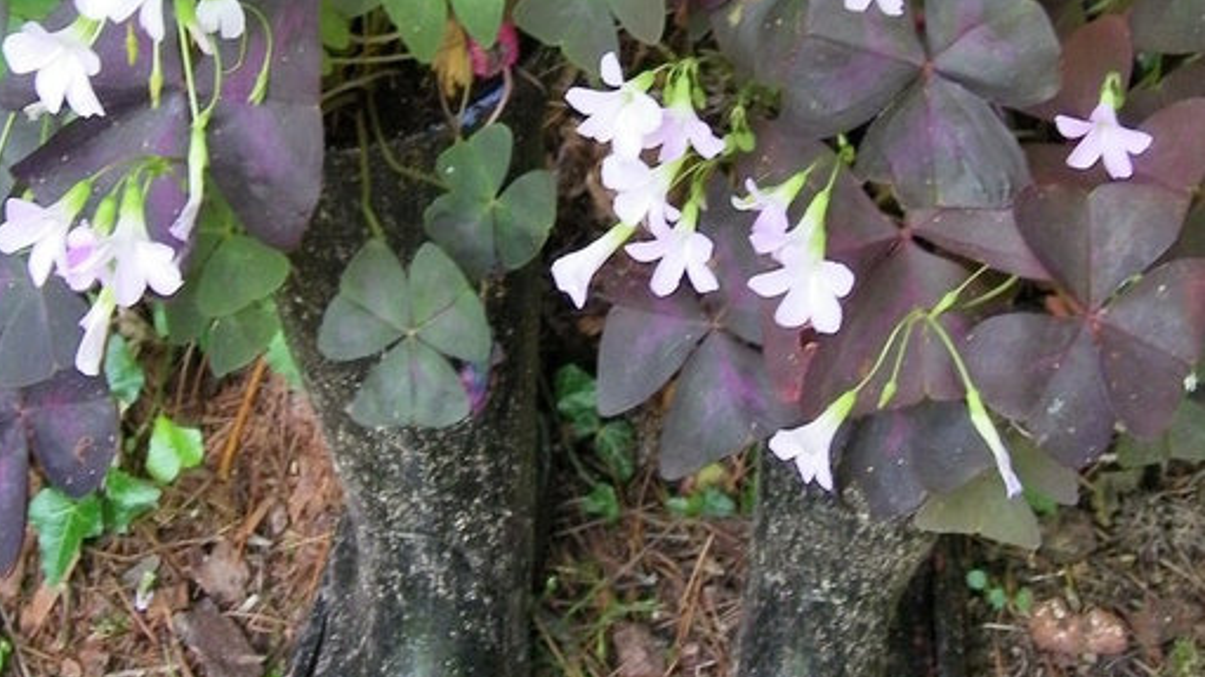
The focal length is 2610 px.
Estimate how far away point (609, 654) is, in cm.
110.7
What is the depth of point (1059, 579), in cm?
107.3
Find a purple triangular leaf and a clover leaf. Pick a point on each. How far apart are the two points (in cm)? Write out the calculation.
Purple triangular leaf: pixel (1100, 234), depth ≈ 77.0 cm
Clover leaf: pixel (406, 336), depth ≈ 86.8 cm
Gap in the image plane ≈ 21.1 cm
Depth gap = 86.8 − 77.0 = 9.8 cm
Distance = √(gap in the image plane² + depth gap²) = √(21.1² + 9.8²) = 23.3 cm
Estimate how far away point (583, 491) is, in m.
1.136
